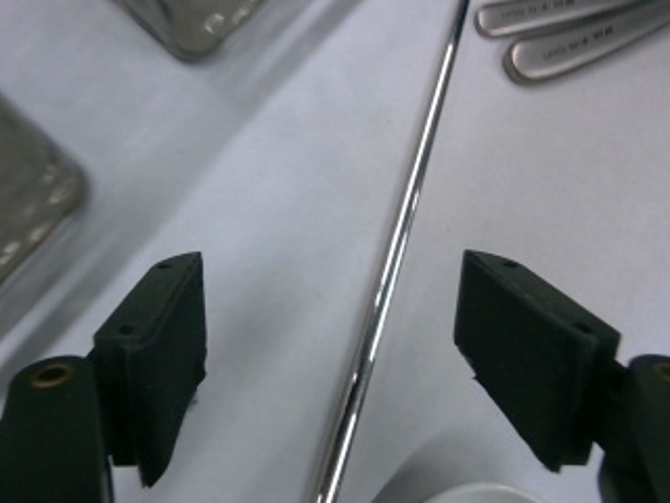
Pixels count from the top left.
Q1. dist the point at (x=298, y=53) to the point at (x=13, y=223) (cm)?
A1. About 10.7 cm, straight-line.

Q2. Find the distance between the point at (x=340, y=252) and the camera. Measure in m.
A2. Looks like 0.157 m.

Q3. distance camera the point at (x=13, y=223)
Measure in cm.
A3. It's 11.1 cm away.

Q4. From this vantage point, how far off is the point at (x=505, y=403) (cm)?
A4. It's 9.0 cm away.

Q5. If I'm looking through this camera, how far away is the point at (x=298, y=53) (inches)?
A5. 6.3 in.

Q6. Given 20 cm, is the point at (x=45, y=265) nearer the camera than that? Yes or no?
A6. yes

